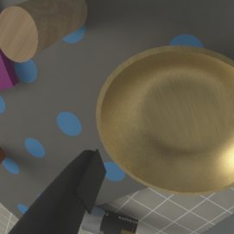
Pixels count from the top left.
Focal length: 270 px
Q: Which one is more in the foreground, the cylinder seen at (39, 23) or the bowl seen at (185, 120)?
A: The cylinder is nearer.
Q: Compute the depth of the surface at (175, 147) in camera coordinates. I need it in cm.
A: About 18.3 cm from the camera.
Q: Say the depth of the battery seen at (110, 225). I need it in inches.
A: Looks like 9.2 in.
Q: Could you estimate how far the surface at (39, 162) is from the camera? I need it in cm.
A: It's about 24.8 cm away.
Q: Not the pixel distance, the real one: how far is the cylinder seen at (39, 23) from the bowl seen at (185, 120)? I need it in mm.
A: Looks like 106 mm.
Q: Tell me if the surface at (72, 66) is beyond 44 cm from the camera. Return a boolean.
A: false
